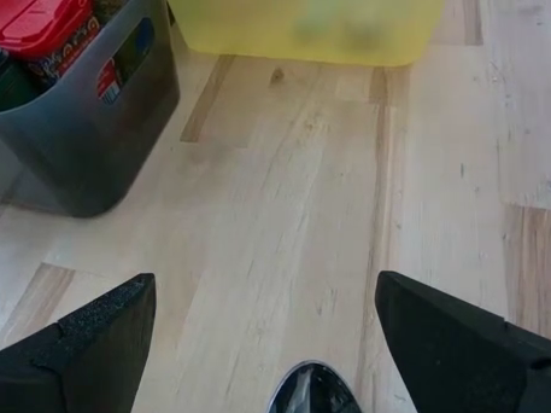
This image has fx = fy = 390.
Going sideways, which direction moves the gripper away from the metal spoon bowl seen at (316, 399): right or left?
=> Left.
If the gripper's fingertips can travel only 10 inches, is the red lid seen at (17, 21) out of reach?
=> Nope.
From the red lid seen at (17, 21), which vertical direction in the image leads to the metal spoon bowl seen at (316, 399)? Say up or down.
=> Down.
